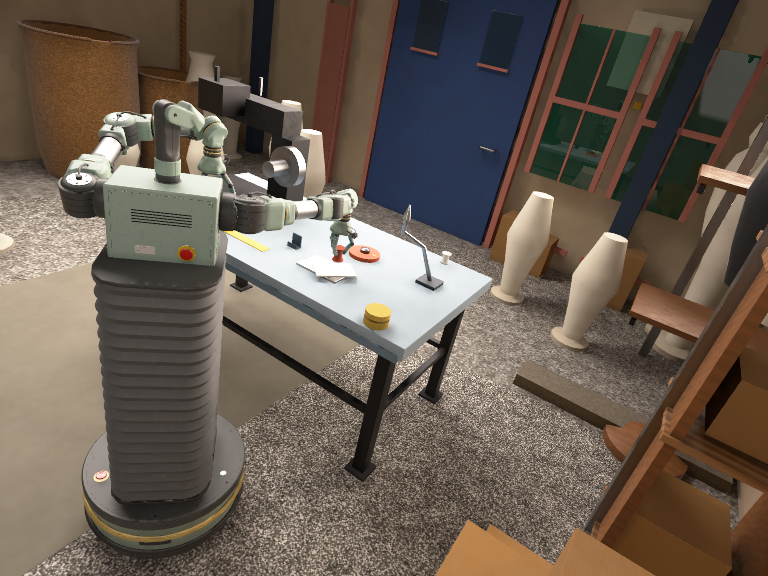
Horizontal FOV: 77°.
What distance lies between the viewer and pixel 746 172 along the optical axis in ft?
9.79

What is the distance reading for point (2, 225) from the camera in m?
3.49

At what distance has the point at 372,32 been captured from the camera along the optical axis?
16.815 ft

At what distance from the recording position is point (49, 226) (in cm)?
361.4

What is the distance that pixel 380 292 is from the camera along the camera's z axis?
6.846ft

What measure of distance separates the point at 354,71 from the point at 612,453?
4567 millimetres

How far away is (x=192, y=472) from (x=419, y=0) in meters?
4.54

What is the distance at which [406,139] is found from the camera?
5.07m

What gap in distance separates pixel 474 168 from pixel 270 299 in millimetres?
2538

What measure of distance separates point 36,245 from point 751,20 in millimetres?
5323

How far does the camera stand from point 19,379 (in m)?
2.29

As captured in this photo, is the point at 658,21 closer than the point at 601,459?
No

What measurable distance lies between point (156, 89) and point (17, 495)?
383.5 centimetres

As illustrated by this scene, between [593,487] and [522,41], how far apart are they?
359.6 centimetres

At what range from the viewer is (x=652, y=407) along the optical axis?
309.9cm

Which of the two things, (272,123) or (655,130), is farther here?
(655,130)

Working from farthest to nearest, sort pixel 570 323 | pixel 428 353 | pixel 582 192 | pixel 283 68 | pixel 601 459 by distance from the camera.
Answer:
pixel 283 68, pixel 582 192, pixel 570 323, pixel 428 353, pixel 601 459

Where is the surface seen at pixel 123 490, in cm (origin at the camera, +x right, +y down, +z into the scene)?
(-83.7, 65.0, 156.0)

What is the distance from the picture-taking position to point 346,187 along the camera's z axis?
585.0 centimetres

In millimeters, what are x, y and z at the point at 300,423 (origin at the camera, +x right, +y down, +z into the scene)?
(-412, 668, 2394)

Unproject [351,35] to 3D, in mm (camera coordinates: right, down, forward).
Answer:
(-343, -2665, 5125)

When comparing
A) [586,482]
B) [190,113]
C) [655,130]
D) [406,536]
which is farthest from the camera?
[655,130]

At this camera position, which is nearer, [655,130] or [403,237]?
[655,130]
